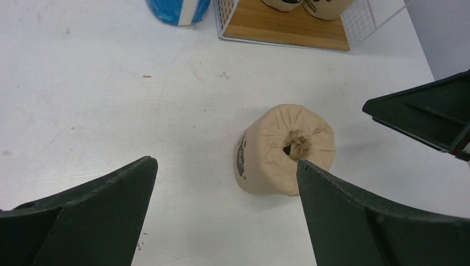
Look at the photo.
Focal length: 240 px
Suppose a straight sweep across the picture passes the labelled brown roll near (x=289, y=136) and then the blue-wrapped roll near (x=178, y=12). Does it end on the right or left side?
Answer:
Left.
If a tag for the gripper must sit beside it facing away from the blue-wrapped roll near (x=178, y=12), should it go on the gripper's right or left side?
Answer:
Right.
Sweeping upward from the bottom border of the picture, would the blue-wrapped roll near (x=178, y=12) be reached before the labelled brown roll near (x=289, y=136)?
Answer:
No.
